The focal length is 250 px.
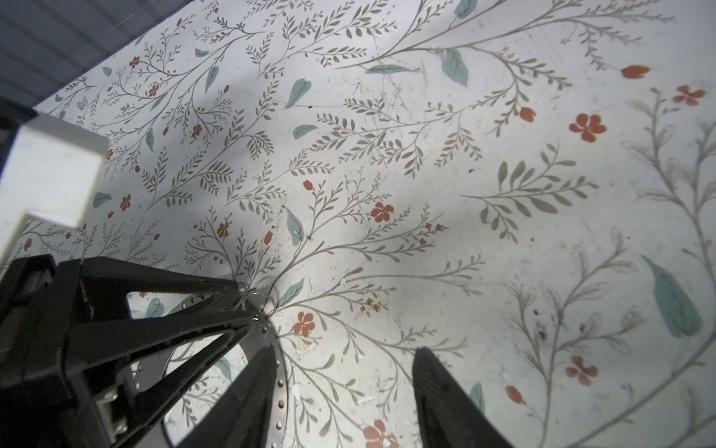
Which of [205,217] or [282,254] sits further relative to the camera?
[205,217]

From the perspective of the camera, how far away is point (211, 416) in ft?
0.21

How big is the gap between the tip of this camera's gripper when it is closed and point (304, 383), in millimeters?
91

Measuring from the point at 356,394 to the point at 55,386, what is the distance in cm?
13.6

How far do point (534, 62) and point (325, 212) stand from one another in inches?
6.65

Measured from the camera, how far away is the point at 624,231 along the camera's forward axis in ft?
0.43

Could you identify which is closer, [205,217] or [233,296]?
[233,296]

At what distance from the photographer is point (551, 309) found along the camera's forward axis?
0.433 feet

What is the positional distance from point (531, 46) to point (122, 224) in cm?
38.7

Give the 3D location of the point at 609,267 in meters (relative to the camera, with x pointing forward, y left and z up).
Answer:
(0.129, -0.136, -0.024)

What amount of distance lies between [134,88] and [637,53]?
475 millimetres

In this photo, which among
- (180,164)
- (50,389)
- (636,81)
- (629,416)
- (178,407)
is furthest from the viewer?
(180,164)

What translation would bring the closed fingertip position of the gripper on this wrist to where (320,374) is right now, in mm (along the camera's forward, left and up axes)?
(68, 15, -44)

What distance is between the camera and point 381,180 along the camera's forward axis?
18.1 cm

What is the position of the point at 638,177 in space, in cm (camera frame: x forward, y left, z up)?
(13.3, -15.6, 2.0)

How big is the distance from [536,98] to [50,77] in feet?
2.22

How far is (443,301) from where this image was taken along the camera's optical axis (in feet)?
0.49

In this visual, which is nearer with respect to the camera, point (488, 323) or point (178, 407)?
point (488, 323)

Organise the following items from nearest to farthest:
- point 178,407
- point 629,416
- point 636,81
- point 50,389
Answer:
point 50,389
point 629,416
point 636,81
point 178,407

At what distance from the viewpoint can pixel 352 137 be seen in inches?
7.76

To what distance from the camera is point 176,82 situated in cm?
29.1

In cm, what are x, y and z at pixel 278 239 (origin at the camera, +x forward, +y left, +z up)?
(19.7, 5.2, -1.6)

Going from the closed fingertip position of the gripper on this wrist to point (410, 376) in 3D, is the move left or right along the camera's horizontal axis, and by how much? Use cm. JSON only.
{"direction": "right", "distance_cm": 3.9}

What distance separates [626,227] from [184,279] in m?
0.25

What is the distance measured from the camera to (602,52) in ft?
0.50

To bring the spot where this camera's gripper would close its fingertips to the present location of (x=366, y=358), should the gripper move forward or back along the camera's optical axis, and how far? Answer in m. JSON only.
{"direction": "forward", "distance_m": 0.061}

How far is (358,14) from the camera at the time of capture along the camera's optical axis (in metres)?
0.23
